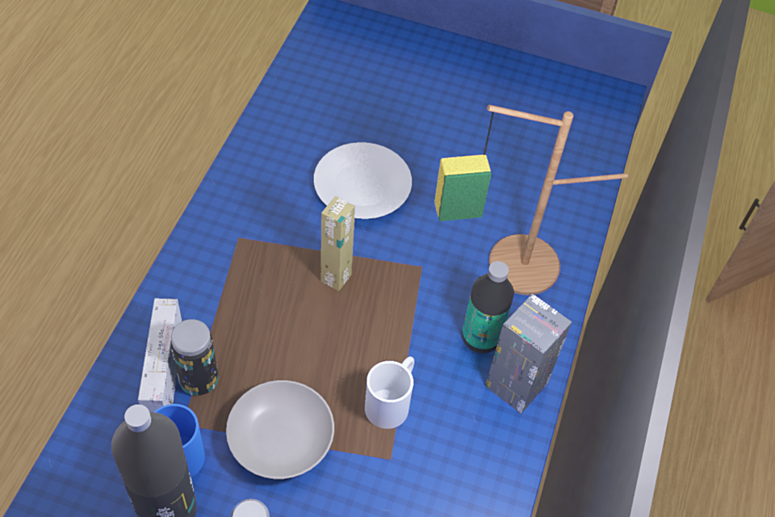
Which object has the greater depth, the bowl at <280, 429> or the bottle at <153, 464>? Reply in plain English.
In terms of distance to the camera, between the bowl at <280, 429> and the bottle at <153, 464> the larger belongs to the bowl.
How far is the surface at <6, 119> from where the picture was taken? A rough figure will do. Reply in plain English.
The surface at <6, 119> appears at a camera distance of 3.1m.
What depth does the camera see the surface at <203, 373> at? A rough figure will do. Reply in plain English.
From the look of it, the surface at <203, 373> is 1.6m from the camera.
